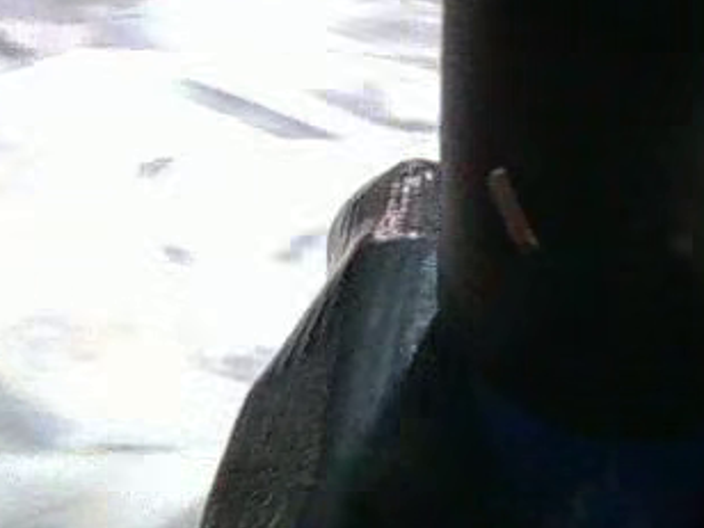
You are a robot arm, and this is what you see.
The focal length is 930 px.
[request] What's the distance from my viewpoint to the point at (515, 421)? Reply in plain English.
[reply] The distance between the camera and the point at (515, 421) comes out to 62 millimetres.
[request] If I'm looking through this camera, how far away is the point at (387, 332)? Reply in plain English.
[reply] From where the picture was taken, the point at (387, 332) is about 65 millimetres away.
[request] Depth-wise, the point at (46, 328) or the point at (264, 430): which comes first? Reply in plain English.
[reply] Comparing the point at (46, 328) and the point at (264, 430), the smaller distance from the camera belongs to the point at (264, 430).
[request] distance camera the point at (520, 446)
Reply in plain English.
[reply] From the lens, the point at (520, 446) is about 62 millimetres away.
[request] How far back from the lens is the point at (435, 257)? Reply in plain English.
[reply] The range from the camera to the point at (435, 257) is 65 millimetres.
